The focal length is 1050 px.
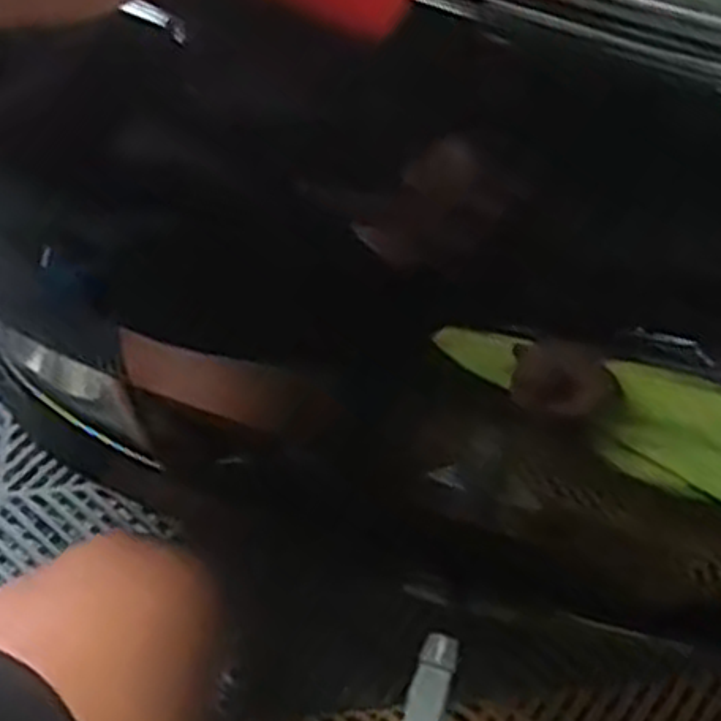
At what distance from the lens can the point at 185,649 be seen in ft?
1.976

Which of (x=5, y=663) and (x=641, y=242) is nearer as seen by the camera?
(x=5, y=663)

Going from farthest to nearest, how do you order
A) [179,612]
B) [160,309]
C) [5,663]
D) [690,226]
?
[160,309], [690,226], [179,612], [5,663]

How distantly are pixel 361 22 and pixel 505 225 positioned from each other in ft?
1.498

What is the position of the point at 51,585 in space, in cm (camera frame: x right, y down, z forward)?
(-16.5, 11.8, 58.4)

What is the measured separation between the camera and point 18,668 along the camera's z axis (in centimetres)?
54.8

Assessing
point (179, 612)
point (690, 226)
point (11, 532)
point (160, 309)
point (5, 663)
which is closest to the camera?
point (5, 663)

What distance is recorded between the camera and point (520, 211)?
71.1 cm

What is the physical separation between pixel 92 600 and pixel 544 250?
1.198 feet

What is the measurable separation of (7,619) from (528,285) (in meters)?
0.390

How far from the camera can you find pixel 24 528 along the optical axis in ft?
2.972

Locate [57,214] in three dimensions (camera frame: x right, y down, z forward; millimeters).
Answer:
(-201, -99, 697)

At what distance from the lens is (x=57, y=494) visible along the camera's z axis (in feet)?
3.005

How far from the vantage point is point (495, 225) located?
0.716m

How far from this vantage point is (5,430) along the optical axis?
943 mm

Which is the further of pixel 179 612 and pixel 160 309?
pixel 160 309

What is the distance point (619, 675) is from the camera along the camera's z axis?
2.667 feet

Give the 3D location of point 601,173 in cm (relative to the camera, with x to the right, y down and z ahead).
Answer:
(16.2, -12.6, 69.2)

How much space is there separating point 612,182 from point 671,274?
0.075m

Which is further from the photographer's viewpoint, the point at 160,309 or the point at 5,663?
the point at 160,309

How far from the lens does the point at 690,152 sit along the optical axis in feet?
2.205

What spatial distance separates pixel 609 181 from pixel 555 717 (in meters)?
0.395

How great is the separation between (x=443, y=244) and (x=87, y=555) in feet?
1.015
